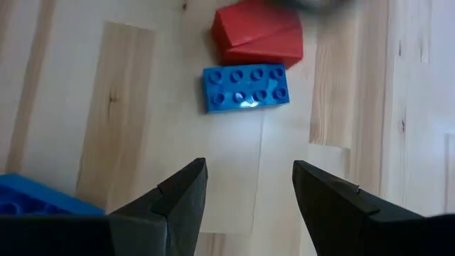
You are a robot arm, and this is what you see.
1. After applying np.flipud to the image, which would appear lower, the red block seen at [257, 28] or the blue block seen at [247, 86]?
The red block.
2. If the picture were mirrored top-to-bottom, would the blue block seen at [247, 86] then sit nearer the bottom edge than the red block seen at [257, 28]?
No.
